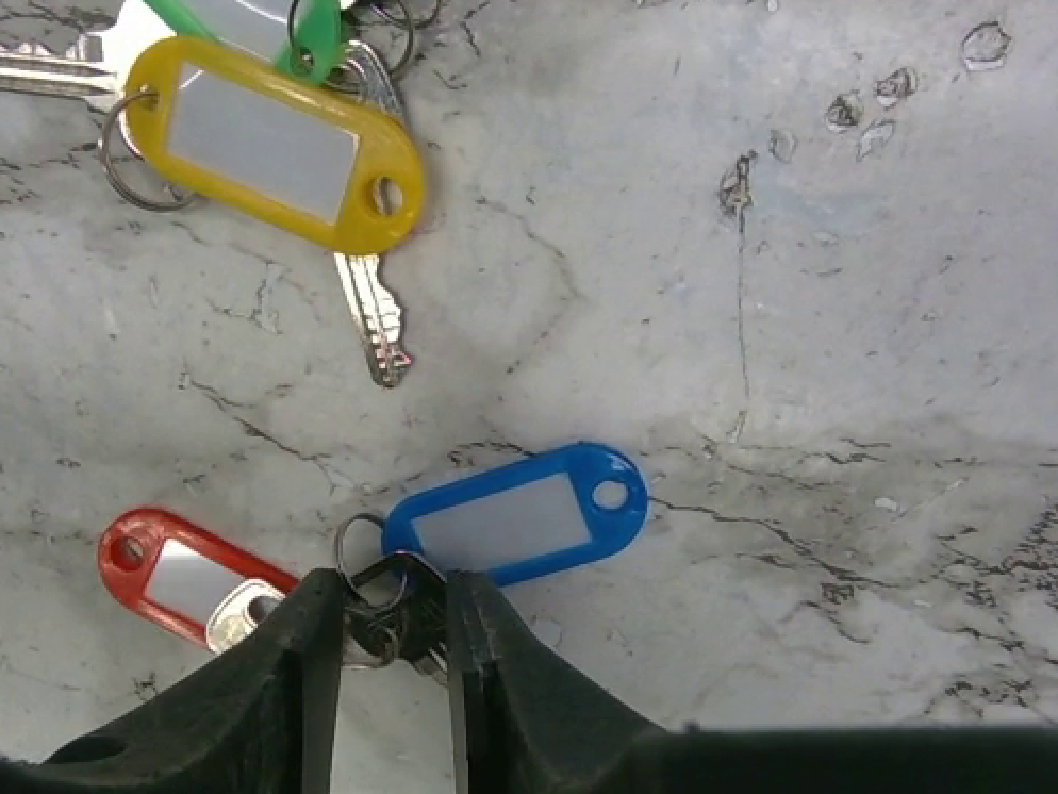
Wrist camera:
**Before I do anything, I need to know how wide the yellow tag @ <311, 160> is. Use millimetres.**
21 millimetres

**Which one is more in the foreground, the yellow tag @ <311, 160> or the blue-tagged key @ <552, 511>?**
The yellow tag

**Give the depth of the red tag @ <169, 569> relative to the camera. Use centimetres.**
16.4 centimetres

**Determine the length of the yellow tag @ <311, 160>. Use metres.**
0.049 metres

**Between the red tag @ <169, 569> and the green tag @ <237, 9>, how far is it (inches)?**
3.9 inches

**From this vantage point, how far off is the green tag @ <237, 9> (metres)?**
0.121 metres

